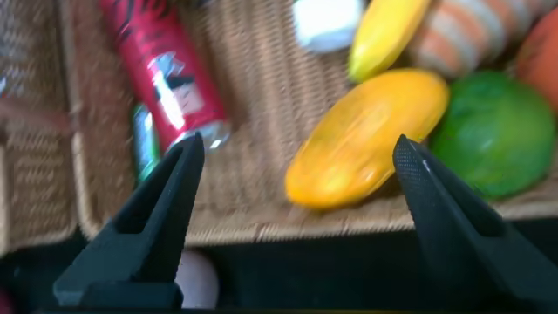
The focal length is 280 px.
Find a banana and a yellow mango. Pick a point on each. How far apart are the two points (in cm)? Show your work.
Banana: at (383, 35), depth: about 17.4 cm
Yellow mango: at (366, 135), depth: about 16.3 cm
Difference in the image plane: about 6.5 cm
Depth difference = 17.4 - 16.3 = 1.1 cm
Straight-line distance = sqrt(difference in the image plane^2 + depth difference^2) = sqrt(6.5^2 + 1.1^2) = 6.6 cm
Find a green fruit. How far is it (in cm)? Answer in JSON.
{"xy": [497, 131], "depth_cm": 15.4}
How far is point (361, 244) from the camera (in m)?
0.23
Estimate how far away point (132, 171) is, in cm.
25.1
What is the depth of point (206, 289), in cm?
23.1
